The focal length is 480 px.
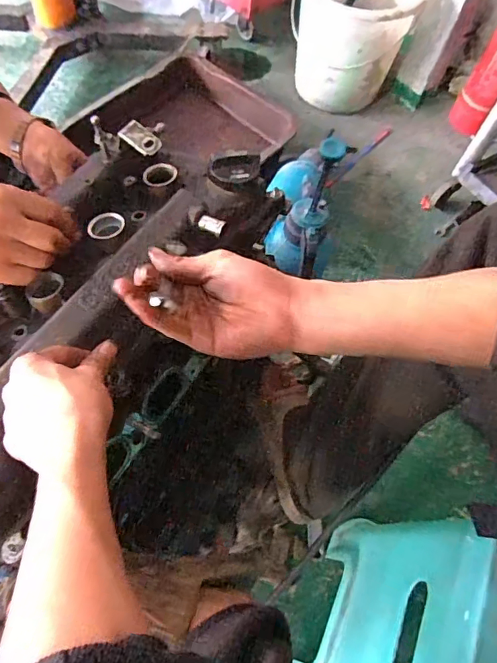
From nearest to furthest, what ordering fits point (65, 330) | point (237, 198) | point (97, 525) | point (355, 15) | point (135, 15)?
point (97, 525)
point (65, 330)
point (237, 198)
point (355, 15)
point (135, 15)

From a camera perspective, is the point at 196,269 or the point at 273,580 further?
the point at 273,580

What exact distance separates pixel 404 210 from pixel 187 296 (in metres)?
1.13

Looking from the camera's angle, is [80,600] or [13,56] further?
[13,56]

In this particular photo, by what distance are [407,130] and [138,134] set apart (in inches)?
49.56

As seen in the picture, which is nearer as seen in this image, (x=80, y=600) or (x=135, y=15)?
(x=80, y=600)

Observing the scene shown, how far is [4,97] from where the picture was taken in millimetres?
666

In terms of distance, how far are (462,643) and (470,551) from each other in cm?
9.4

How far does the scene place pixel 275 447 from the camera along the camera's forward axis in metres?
0.71

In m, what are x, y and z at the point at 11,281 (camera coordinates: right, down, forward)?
(-0.205, -0.041, 0.400)

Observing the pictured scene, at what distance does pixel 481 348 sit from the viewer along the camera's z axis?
34.0 centimetres

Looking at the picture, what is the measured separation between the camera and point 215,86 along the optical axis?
56.94 inches

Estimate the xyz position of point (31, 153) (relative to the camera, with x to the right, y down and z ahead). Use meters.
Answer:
(-0.273, -0.218, 0.596)

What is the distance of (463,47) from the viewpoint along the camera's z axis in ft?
5.31

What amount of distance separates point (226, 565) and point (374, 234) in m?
0.90

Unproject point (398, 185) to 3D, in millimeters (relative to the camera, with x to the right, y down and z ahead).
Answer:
(408, -394, 1389)

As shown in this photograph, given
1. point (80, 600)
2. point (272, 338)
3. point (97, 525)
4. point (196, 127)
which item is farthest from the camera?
point (196, 127)

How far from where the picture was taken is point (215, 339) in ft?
1.15

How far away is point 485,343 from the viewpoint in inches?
13.34

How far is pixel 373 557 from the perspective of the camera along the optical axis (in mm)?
688

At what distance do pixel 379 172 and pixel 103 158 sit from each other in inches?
42.53

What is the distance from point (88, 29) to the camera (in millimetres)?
1406

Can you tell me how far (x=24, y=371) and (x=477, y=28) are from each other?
70.03 inches
